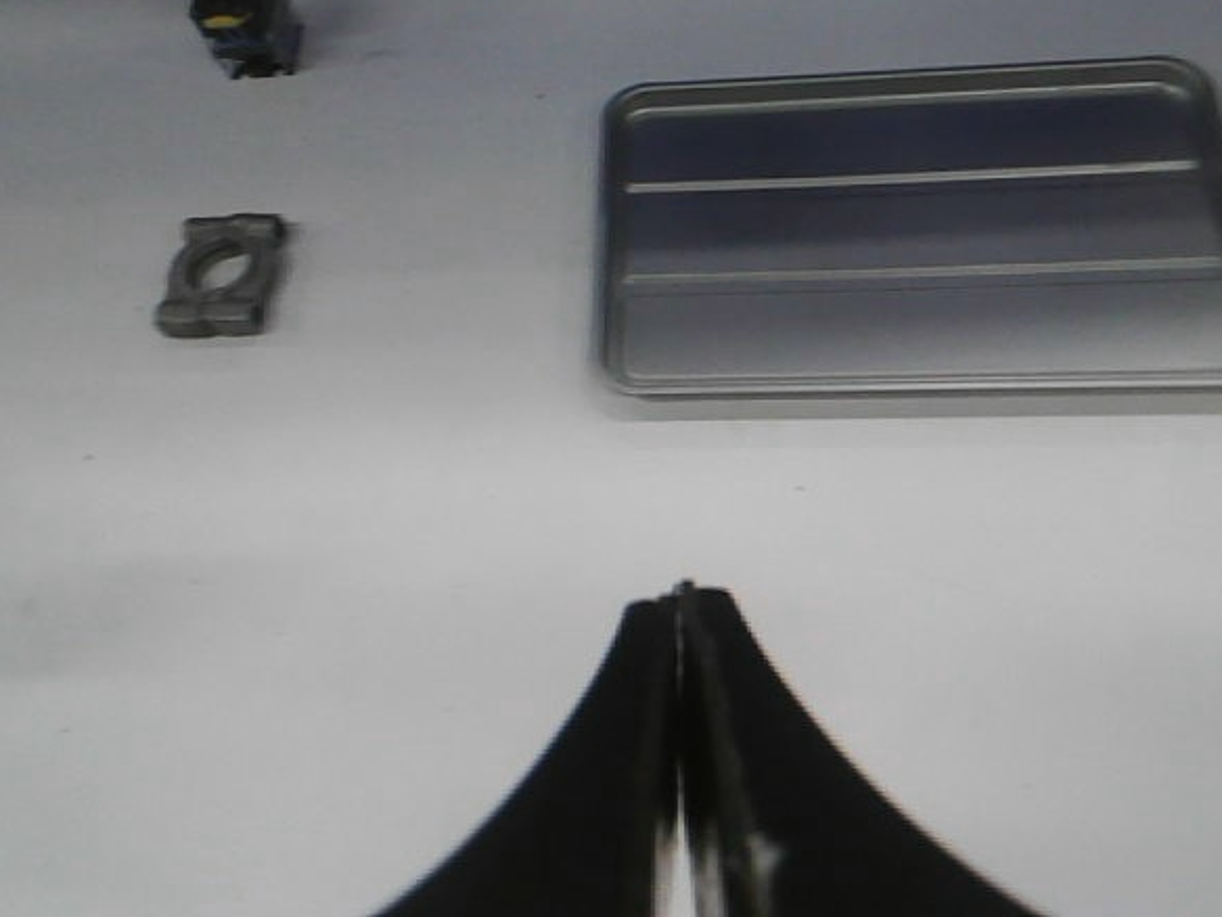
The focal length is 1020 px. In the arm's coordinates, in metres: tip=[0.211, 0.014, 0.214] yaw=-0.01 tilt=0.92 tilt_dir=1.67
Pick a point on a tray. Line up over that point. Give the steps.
Tray: pixel (1005, 227)
Where the gripper would land: (793, 877)
Gap right in the picture ~ 0.096 m
Gap up in the picture ~ 0.205 m
Picture right, in the arm's axes = (cos(yaw), sin(yaw)) = (cos(-0.01), sin(-0.01)) = (1.000, -0.010)
Picture up, in the arm's axes = (-sin(yaw), cos(yaw)) = (0.010, 1.000)
Move = gap right * picture right + gap up * picture up = 0.096 * (1.000, -0.010) + 0.205 * (0.010, 1.000) = (0.098, 0.204) m
Target = tip + move = (0.211, 0.014) + (0.098, 0.204) = (0.309, 0.218) m
Distance to move = sqrt(0.098**2 + 0.204**2) = 0.226 m
Lined up to begin with (within 0.02 m)? 0.226 >= 0.02, so no
